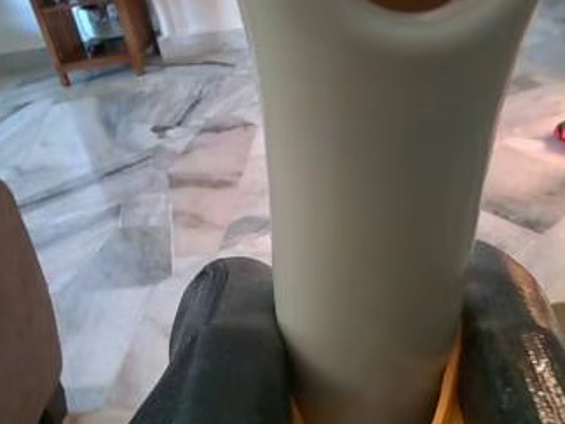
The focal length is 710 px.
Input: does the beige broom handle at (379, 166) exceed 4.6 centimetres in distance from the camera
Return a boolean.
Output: True
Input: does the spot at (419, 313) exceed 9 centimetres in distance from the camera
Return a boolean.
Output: False
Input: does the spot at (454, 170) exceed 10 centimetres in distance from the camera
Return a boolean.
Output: False
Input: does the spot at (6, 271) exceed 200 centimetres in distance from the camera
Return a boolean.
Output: False
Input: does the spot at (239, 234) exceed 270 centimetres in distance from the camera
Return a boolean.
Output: False
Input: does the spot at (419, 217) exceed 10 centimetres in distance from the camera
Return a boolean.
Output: False
